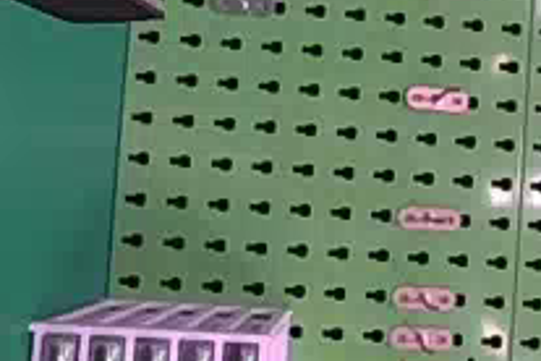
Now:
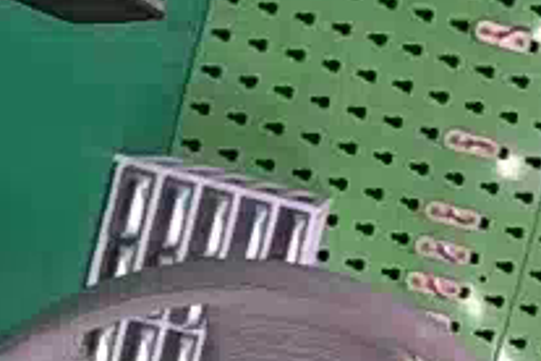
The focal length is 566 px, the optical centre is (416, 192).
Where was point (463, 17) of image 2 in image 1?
[392, 87]
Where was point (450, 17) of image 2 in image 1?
[379, 90]
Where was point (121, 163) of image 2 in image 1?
[37, 333]
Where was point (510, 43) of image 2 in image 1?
[447, 104]
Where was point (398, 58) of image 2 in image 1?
[332, 145]
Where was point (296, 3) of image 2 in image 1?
[213, 110]
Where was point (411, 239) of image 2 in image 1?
[385, 334]
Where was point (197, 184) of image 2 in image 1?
[127, 338]
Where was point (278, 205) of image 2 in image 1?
[221, 342]
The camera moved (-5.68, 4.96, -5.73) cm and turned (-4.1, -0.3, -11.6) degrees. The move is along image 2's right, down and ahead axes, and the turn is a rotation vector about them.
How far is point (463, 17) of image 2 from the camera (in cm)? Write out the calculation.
Match in image 1: (392, 87)
Lens distortion: small
Corrected for the turn = (392, 87) rotated by (4.1, 0.3, 11.6) degrees = (421, 42)
Parallax in x = 421 - 463 = -42 px
Pixels from centre = 421 - 416 = 5 px
Depth = (focal length * move right - pixels from centre * move ahead) / parallax = (566 * (-5.68) - 5 * (-5.73)) / (-42) = (-3214.88 - (-28.65)) / (-42) = -3186.23 / (-42) = 75.9 cm
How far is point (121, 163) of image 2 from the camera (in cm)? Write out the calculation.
Match in image 1: (37, 333)
Lens distortion: small
Corrected for the turn = (37, 333) rotated by (4.1, 0.3, 11.6) degrees = (29, 213)
Parallax in x = 29 - 121 = -92 px
Pixels from centre = 29 - 416 = -387 px
Depth = (focal length * move right - pixels from centre * move ahead) / parallax = (566 * (-5.68) - (-387) * (-5.73)) / (-92) = (-3214.88 - 2217.51) / (-92) = -5432.39 / (-92) = 59.0 cm
